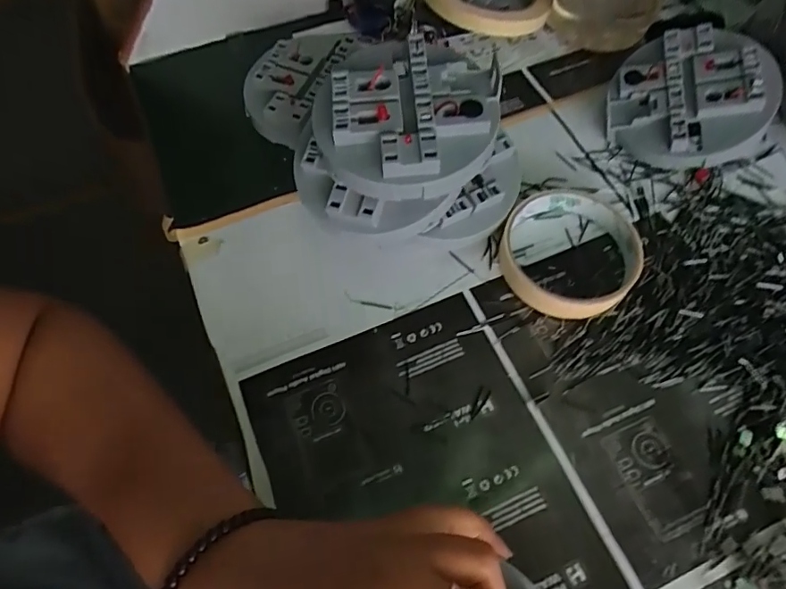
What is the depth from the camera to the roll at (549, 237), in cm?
32.7
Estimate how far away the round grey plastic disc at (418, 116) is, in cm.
28.9
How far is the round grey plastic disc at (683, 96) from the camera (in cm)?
35.4
